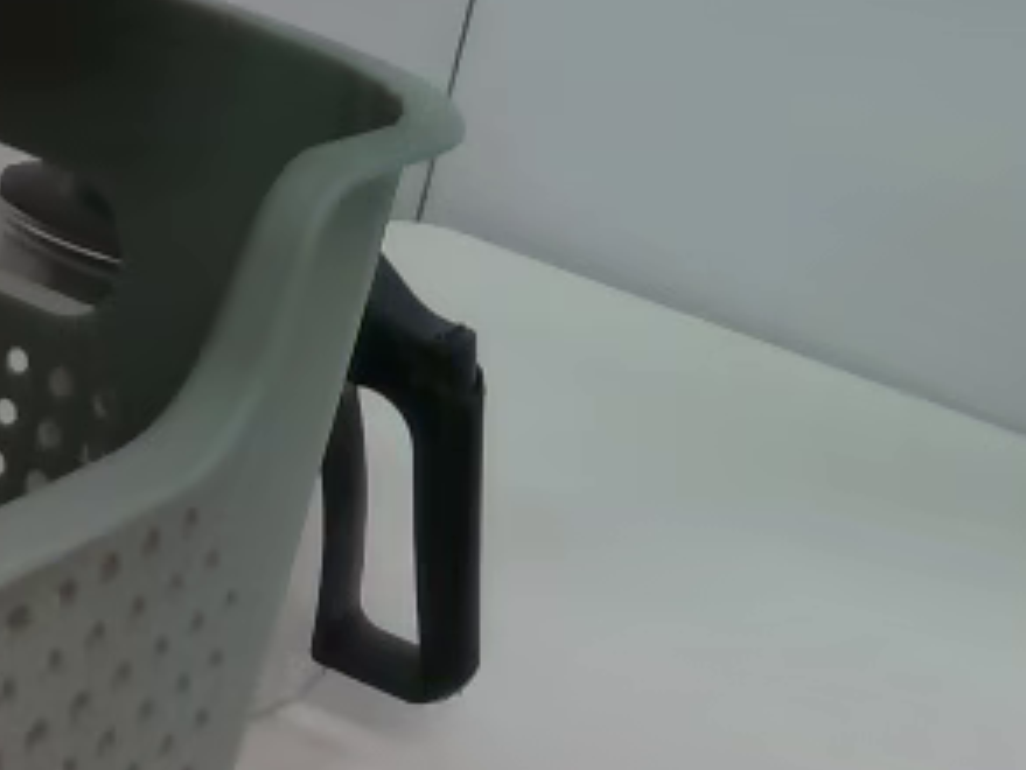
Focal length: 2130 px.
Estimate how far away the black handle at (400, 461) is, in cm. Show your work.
Actual size ≈ 10.1 cm
Edge pixels: (394, 697), (405, 285)
Apparent size = √((405 - 394)² + (697 - 285)²) = 412 px
Depth = focal length · actual size / apparent size = 2130 · 10.1 / 412 = 52.2 cm
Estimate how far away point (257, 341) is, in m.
0.283
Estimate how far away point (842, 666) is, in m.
0.656
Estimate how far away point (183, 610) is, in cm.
30.5
